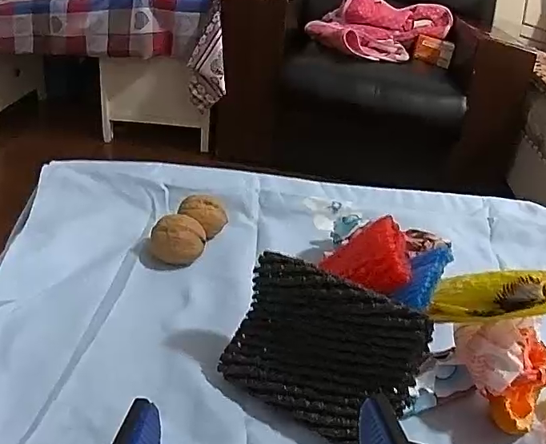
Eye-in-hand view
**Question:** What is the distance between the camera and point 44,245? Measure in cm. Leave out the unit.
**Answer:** 33

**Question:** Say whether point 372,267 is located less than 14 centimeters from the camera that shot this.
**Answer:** nope

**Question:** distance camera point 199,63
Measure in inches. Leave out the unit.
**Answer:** 55

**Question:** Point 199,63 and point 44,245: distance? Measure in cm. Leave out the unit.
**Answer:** 118

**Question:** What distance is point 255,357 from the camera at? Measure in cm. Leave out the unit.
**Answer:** 26

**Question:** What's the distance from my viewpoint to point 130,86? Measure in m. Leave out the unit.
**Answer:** 1.56

